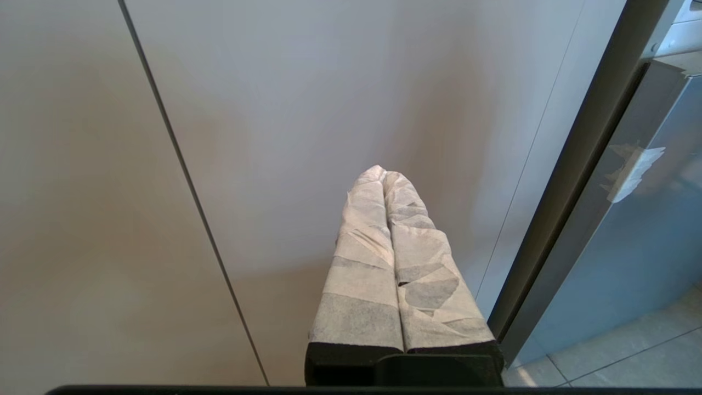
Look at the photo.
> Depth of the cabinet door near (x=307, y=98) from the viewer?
Depth: 13.4 inches.
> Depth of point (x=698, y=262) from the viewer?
Depth: 33.5 inches.
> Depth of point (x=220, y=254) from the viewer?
Depth: 16.6 inches.
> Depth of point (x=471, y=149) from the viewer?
Depth: 18.4 inches.
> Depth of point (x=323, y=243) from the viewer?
Depth: 18.6 inches.
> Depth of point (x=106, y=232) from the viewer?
Depth: 13.8 inches.
